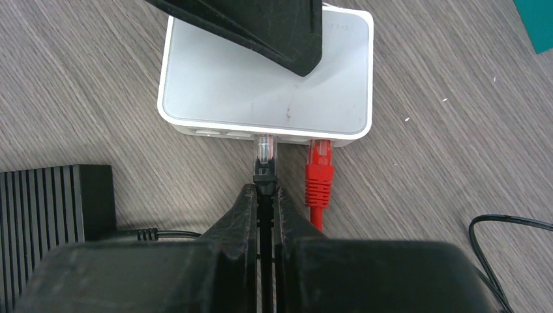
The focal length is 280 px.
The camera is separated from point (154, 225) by 15 centimetres.
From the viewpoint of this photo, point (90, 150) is 15 centimetres away.
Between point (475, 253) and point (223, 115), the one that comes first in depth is point (223, 115).
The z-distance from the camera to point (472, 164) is 17 centimetres.
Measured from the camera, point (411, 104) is 17 centimetres away.
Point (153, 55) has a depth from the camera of 16 centimetres.
